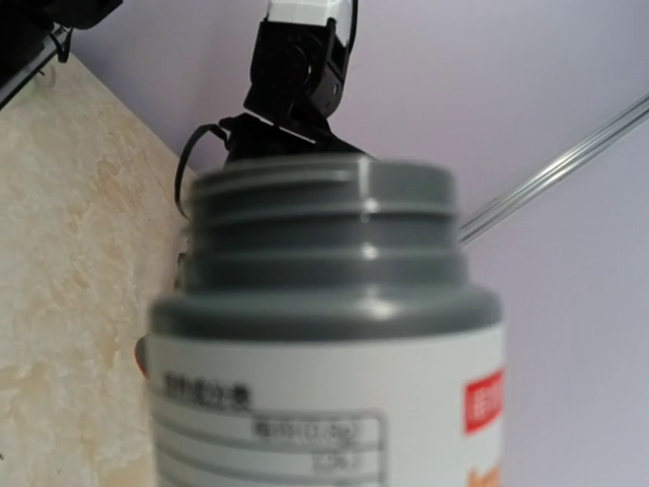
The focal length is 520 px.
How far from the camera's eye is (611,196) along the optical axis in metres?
0.865

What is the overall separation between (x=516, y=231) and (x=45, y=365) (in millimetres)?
853

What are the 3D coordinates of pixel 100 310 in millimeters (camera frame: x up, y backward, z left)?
(-57, -419, 186)

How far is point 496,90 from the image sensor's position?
0.861 metres

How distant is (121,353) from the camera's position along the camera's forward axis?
0.408m

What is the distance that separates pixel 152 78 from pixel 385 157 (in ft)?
1.362

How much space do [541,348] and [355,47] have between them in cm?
55.7

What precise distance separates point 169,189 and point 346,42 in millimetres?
370

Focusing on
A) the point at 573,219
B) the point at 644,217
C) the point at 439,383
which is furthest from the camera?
the point at 573,219

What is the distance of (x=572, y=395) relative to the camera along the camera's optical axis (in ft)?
2.286

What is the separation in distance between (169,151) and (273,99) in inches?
17.49

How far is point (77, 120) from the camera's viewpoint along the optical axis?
568 mm

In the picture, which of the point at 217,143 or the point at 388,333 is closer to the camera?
the point at 388,333

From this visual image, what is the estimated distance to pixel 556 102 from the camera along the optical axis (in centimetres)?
89.7

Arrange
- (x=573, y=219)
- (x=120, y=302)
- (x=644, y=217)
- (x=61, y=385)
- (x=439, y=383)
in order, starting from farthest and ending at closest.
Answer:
(x=573, y=219) → (x=644, y=217) → (x=120, y=302) → (x=61, y=385) → (x=439, y=383)

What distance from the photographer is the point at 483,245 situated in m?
0.988

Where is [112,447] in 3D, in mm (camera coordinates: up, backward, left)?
(-145, -338, 147)

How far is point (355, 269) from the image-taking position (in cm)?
7.8

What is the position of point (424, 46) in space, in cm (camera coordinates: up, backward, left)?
(31.8, -79.2, -16.9)

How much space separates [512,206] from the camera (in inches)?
39.00

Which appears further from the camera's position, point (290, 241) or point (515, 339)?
point (515, 339)

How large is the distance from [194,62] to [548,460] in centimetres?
77.2

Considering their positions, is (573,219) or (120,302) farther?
(573,219)
